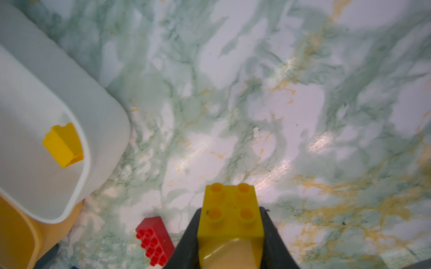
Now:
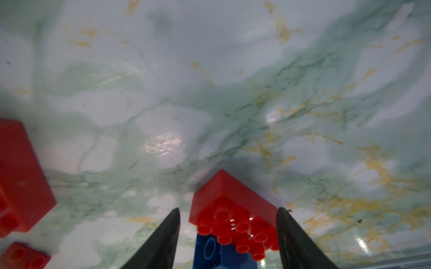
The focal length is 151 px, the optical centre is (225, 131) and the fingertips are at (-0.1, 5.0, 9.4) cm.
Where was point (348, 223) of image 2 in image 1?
[336, 228]
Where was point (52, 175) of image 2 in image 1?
[171, 236]
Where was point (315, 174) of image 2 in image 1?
[278, 201]
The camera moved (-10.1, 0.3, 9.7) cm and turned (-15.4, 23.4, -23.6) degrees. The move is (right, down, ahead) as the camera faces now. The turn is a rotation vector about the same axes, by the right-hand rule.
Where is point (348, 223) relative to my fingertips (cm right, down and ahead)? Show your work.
In image 1: (336, 228)
Lens distortion: small
Without the rotation = (336, 228) rotated by (15.4, -23.4, 23.6) degrees = (226, 186)
Shift in x = 226 − 348 = -122 px
Pixels from centre = 226 − 225 = 1 px
Depth = (focal length × move right − pixels from centre × move ahead) / shift = (151 × (-10.1) − 1 × 9.7) / (-122) = (-1525.1 − 9.7) / (-122) = -1534.8 / (-122) = 12.6 cm
Right of the camera ≈ 10.2 cm
Down from the camera ≈ 7.3 cm
Offset = (right, down, depth) − fingertips = (10.2, 7.3, 12.6) − (-0.1, 5.0, 9.4) = (10.3, 2.3, 3.2) cm
Between the fingers? no
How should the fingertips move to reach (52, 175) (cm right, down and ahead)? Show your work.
In image 1: (171, 236)
Lens distortion: small, but non-square pixels can throw off triangulation
Depth by eye ≈ 9.4 cm
Right of the camera ≈ -10.8 cm
Down from the camera ≈ 2.6 cm
Offset = (right, down, depth) − fingertips = (-10.8, 2.6, 9.4) − (-0.1, 5.0, 9.4) = (-10.7, -2.4, 0.0) cm
Between the fingers? no
